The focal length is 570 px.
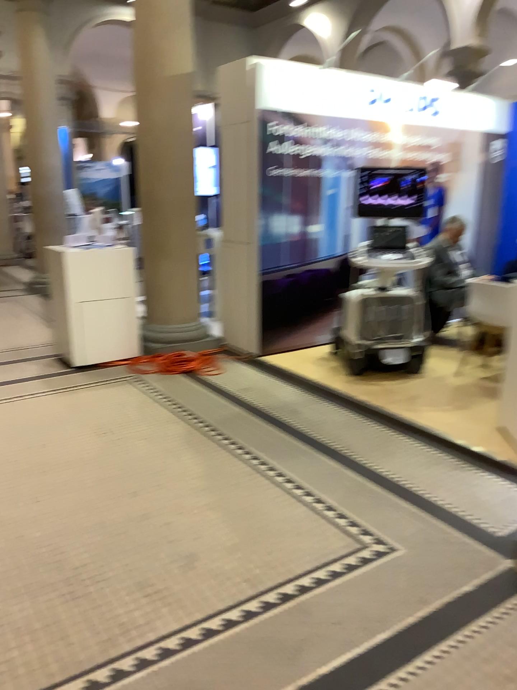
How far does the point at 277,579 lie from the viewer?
2186 millimetres

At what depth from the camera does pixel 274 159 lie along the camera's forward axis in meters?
4.81

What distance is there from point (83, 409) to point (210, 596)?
6.96ft

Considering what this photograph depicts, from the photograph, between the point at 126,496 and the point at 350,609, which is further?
the point at 126,496

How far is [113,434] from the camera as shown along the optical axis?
3.53m

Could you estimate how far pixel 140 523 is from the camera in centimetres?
256

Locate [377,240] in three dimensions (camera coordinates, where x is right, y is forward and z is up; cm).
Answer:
(93, 447, 76)

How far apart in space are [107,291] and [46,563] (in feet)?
9.67

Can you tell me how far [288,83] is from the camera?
188 inches

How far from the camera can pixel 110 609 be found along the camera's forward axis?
203cm

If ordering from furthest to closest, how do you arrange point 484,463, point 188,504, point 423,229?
1. point 423,229
2. point 484,463
3. point 188,504

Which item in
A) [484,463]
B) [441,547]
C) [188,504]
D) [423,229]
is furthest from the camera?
[423,229]

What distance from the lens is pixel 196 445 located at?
3389mm

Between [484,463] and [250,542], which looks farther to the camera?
[484,463]

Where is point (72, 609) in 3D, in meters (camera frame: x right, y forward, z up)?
(-0.66, 2.03, -0.96)

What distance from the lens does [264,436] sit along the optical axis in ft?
11.4

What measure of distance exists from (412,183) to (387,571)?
3.11m

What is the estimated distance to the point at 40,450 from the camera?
329 centimetres

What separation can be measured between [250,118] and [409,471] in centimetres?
307

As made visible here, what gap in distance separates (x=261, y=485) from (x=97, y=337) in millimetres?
2563

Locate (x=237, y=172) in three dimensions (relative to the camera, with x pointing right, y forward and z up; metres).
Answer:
(-0.17, 4.85, 1.40)

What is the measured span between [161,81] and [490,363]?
12.0 feet

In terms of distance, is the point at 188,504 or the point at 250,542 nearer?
the point at 250,542
